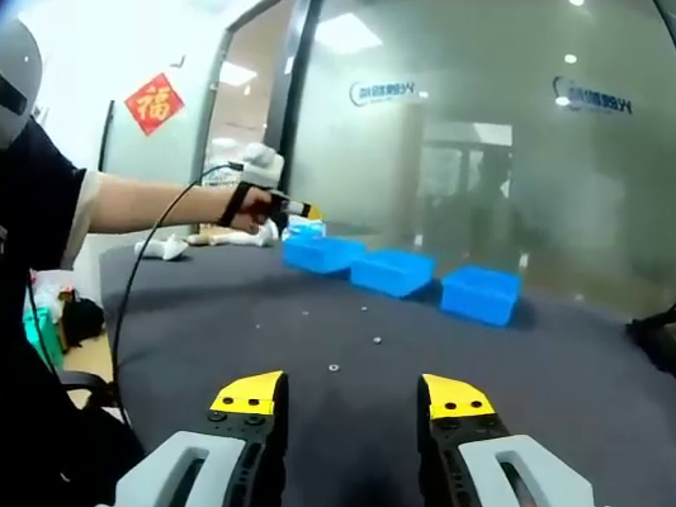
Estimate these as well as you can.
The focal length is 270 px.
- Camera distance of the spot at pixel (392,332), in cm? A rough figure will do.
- about 31cm
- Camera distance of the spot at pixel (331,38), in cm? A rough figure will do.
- about 84cm
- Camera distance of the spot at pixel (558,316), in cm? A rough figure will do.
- about 36cm
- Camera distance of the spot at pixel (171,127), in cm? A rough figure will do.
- about 140cm
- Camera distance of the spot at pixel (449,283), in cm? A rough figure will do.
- about 38cm
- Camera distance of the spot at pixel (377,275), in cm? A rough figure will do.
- about 46cm
